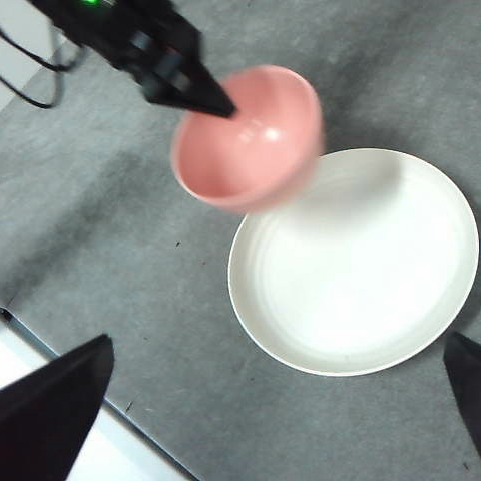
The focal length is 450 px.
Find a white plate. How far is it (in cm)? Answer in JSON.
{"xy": [349, 276], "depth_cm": 37.0}
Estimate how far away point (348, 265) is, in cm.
37.5
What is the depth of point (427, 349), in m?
0.328
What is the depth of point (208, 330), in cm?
39.9
